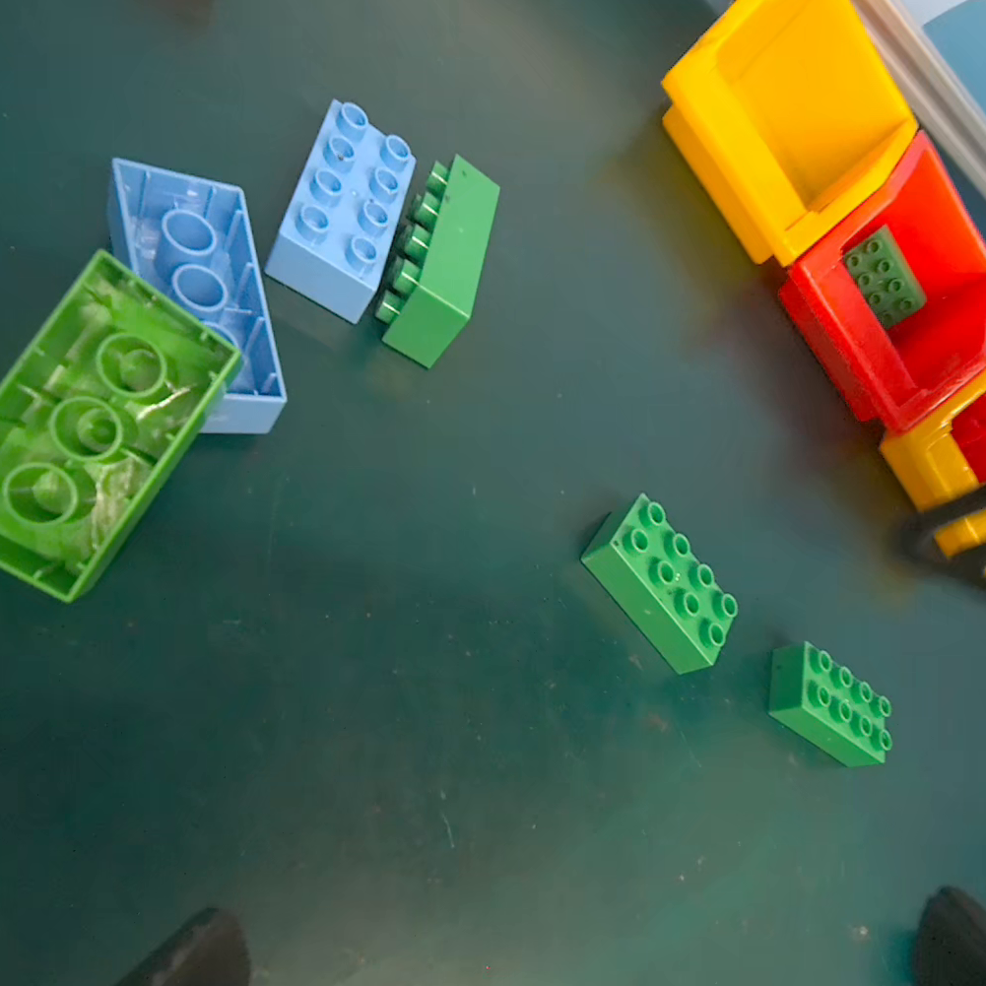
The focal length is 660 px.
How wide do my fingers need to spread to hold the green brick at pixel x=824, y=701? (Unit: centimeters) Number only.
3.7
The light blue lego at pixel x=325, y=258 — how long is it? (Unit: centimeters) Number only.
6.4
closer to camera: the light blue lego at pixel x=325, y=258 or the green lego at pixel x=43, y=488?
green lego
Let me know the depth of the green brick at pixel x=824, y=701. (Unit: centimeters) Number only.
29.6
